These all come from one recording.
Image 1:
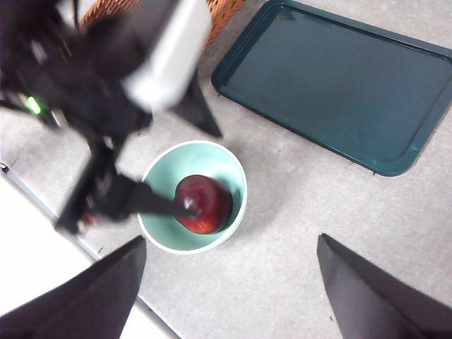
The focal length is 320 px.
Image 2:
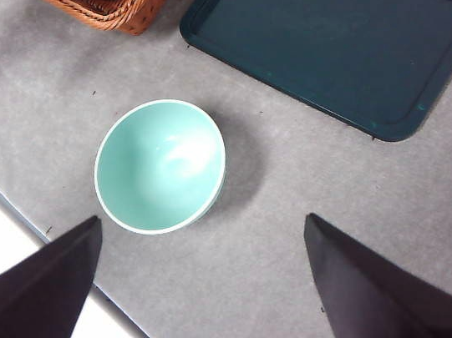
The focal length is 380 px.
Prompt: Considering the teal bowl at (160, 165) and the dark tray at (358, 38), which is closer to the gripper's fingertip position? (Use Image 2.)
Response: the teal bowl

